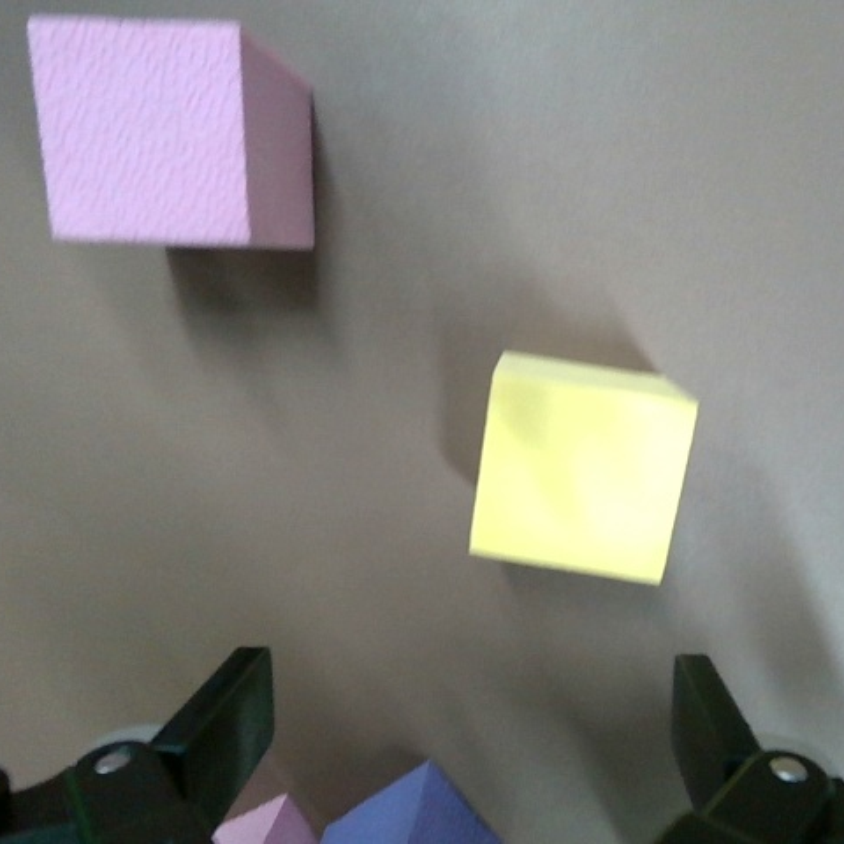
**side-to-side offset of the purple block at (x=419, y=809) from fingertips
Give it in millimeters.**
left 30 millimetres

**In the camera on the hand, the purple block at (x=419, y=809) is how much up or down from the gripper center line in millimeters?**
down 102 millimetres

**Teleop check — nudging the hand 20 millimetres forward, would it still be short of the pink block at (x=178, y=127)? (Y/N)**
Y

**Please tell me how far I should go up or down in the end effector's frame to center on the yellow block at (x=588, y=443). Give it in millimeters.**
up 53 millimetres

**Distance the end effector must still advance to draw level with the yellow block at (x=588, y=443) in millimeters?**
52 millimetres

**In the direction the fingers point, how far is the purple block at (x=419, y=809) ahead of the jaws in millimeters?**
103 millimetres

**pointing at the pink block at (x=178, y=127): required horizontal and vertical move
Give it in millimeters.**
left 87 millimetres, up 146 millimetres

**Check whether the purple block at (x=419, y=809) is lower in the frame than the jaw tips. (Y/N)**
Y

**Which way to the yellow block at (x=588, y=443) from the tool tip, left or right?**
right

